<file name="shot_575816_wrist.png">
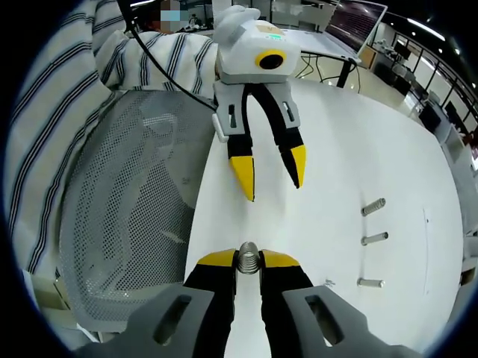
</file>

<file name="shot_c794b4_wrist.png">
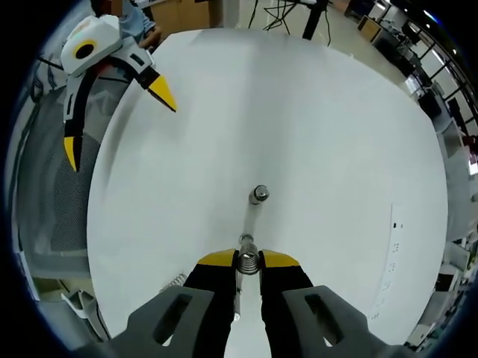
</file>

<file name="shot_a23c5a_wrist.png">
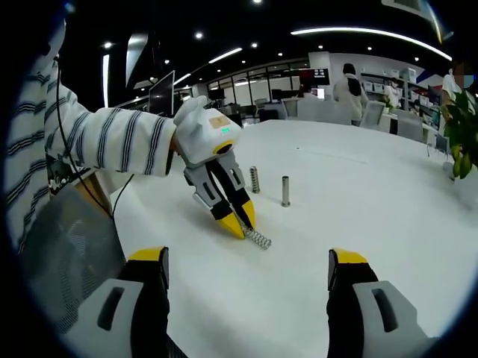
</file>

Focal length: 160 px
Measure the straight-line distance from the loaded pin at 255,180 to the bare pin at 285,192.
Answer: 7.5 centimetres
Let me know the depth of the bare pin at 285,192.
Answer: 27.1 centimetres
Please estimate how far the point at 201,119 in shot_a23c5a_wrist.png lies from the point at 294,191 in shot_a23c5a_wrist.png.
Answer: 23.9 centimetres
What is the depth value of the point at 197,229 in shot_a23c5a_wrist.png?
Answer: 26.3 centimetres
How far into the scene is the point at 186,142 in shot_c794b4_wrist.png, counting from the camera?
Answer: 20.5 centimetres
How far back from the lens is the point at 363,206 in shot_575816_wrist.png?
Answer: 23.3 centimetres
